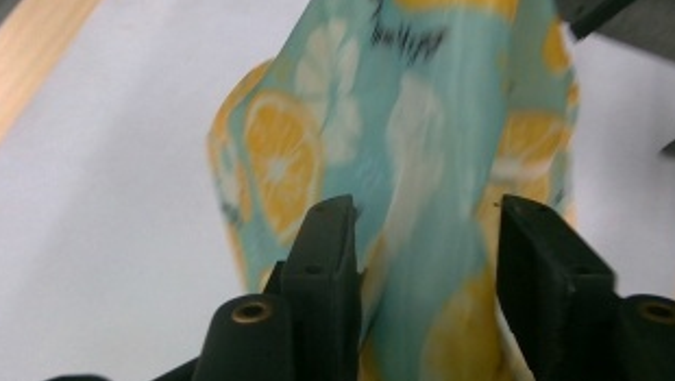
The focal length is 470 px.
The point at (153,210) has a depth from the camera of 34.3 cm.
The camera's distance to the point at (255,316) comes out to 7.0 cm.
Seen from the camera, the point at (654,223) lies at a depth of 35.4 cm.
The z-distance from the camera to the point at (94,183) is 34.8 cm.
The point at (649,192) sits 36.2 cm from the camera.
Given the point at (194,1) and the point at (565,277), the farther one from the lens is the point at (194,1).
